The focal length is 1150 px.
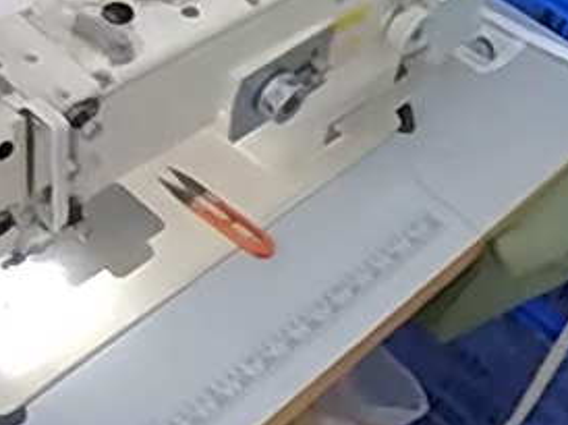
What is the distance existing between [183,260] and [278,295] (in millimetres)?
81

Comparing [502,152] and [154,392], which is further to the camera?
[502,152]

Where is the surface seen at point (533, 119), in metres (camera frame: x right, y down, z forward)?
(0.230, -0.086, 1.091)

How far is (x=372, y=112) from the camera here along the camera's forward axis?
100.7 cm

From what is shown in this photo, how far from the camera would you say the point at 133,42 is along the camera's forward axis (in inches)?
28.92

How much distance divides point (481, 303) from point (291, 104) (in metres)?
0.299

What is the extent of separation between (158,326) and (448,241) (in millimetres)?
261

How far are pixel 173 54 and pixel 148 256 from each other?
0.720 ft

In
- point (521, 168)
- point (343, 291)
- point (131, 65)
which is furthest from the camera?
point (521, 168)

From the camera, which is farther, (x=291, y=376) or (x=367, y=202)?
(x=367, y=202)

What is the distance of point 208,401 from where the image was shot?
2.732 ft

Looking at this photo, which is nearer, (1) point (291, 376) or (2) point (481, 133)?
(1) point (291, 376)

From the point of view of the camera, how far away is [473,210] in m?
1.003

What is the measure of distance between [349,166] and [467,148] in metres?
0.119

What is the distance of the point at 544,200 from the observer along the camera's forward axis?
1.035 metres

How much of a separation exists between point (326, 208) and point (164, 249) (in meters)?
0.149

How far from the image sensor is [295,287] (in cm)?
91.1

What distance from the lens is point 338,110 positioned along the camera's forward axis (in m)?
0.982

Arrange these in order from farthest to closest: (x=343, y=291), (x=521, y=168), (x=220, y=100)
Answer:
(x=521, y=168), (x=343, y=291), (x=220, y=100)

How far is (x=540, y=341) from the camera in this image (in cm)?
147.4

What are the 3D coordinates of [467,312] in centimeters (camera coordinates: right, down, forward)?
(16.4, 9.0, 105.3)

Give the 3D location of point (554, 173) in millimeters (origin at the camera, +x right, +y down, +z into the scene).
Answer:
(241, -35, 1054)

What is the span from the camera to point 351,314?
0.903m
